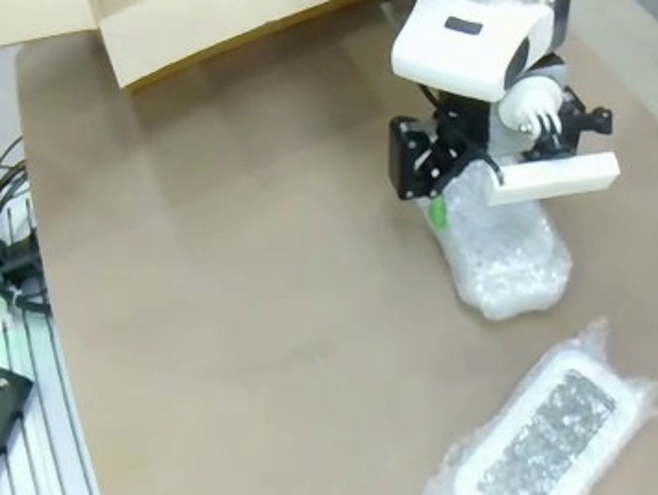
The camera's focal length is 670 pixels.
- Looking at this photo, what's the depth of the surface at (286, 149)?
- 632mm
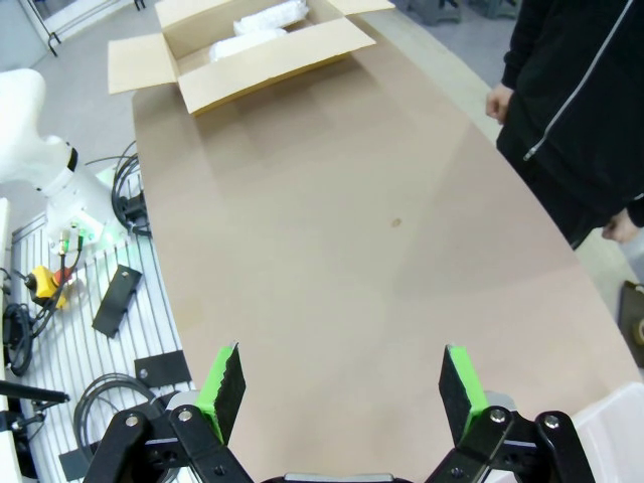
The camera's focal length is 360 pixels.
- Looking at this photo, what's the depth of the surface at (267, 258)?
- 524mm
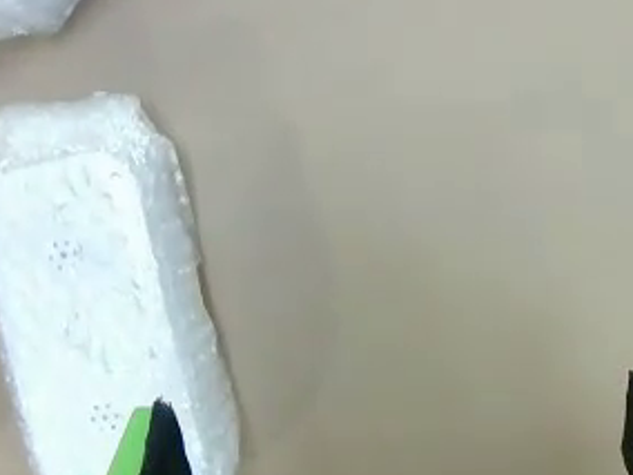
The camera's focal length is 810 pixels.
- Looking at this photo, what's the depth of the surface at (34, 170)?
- 296mm
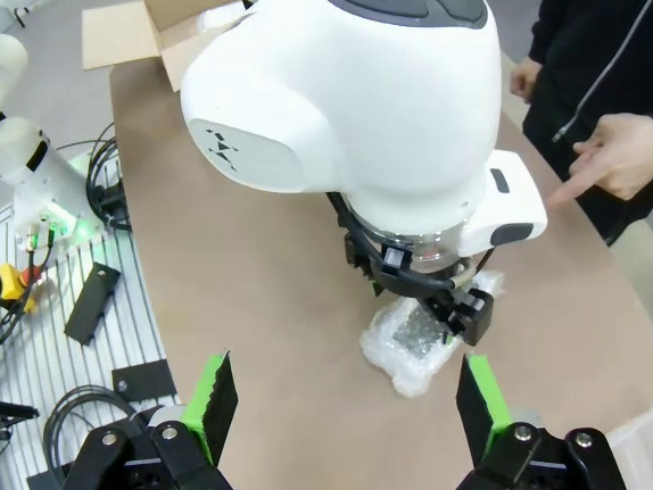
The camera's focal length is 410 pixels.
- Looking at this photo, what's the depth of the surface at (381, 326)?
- 422mm
